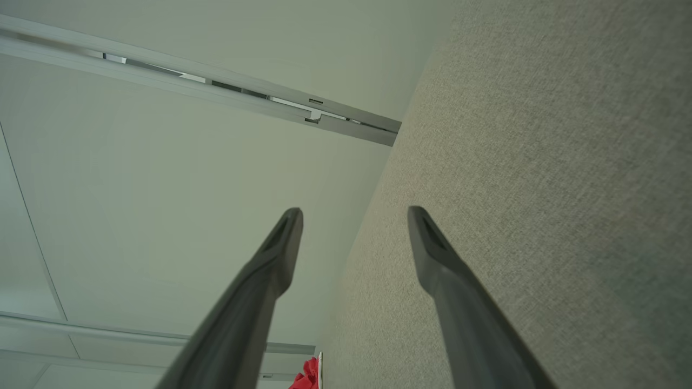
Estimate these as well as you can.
Q1. Which is nearest the camera out of point (135, 295) and point (571, 128)?
A1. point (571, 128)

Q2. Work out how far point (609, 333) is from the camera's viewpoint.
A2. ~10.8 centimetres

Q3. Seen from the camera, which is farther off, point (99, 285) or point (397, 223)?
A3. point (99, 285)

